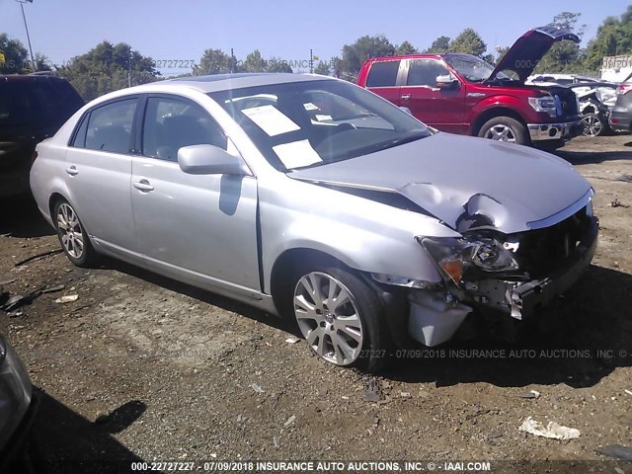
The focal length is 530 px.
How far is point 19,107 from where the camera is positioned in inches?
256

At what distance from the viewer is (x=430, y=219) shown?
2.68 m

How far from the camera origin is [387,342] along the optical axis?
2914 mm

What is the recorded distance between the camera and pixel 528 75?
9.25m

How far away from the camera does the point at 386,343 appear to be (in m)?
2.91

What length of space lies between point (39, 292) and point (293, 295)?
2.65 meters

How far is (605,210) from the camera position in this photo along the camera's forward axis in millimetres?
5871

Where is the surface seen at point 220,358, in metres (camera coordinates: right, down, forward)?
(-0.61, 0.78, 3.38)

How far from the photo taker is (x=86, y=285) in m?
4.66

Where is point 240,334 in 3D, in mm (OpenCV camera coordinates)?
(-523, 673, 3646)

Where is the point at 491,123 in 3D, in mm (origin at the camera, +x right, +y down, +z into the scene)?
(2951, -1903, 8867)

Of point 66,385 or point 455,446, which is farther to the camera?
point 66,385

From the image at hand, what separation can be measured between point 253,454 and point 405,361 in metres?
1.11

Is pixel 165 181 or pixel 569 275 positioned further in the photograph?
pixel 165 181

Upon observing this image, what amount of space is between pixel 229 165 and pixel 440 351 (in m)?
1.72

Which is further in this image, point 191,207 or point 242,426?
point 191,207

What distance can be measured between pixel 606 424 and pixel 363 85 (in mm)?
8499

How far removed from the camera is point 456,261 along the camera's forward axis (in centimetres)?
264

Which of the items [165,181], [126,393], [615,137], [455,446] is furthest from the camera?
[615,137]

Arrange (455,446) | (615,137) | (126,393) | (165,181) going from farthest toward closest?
(615,137)
(165,181)
(126,393)
(455,446)

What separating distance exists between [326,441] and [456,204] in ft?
4.54

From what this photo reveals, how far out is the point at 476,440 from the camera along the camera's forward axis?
8.34 ft

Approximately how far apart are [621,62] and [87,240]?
134ft
